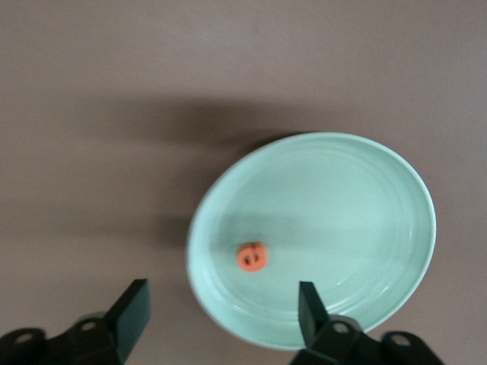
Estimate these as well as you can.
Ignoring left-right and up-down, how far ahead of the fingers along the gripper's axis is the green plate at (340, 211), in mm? 82 mm or so.
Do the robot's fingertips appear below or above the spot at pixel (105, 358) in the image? In the image, the robot's fingertips are above the spot at pixel (105, 358).
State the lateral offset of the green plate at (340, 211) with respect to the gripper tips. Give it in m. 0.090 m to the right.
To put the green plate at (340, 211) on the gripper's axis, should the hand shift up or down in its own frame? Move the gripper up.
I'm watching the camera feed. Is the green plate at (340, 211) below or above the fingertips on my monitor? In the image, the green plate at (340, 211) is above the fingertips.
